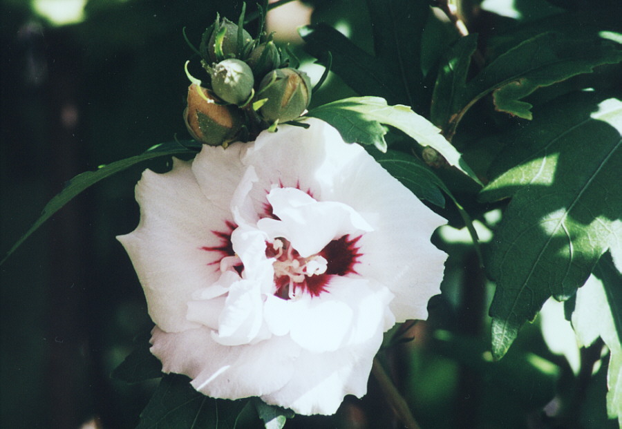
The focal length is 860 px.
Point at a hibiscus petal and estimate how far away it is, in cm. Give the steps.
Location: (173, 244)
Edge pixels: (171, 331), (174, 159)
Size in the image = sqrt((174 - 171)^2 + (331 - 159)^2) = 172 px
Real size: about 4.8 cm
Depth = focal length * real size / size in the image = 860 * 4.8 / 172 = 24.0 cm
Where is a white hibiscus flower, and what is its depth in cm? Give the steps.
Location: (282, 266)
Edge pixels: (141, 280), (442, 252)
Size in the image = sqrt((442 - 141)^2 + (280 - 252)^2) = 302 px
Real size: about 8.3 cm
Depth = focal length * real size / size in the image = 860 * 8.3 / 302 = 23.6 cm
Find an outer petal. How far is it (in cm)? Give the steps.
Location: (393, 235)
Edge pixels: (359, 153), (426, 316)
Size in the image = sqrt((426 - 359)^2 + (316 - 153)^2) = 176 px
Real size: about 4.8 cm
Depth = focal length * real size / size in the image = 860 * 4.8 / 176 = 23.5 cm
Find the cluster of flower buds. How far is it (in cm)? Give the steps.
Location: (242, 86)
Edge pixels: (189, 131), (282, 54)
Size in the image = sqrt((282 - 189)^2 + (131 - 54)^2) = 121 px
Real size: about 3.2 cm
Depth = focal length * real size / size in the image = 860 * 3.2 / 121 = 22.7 cm
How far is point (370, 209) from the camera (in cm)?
23.5
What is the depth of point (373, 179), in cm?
23.5
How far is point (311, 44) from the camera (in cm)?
30.5
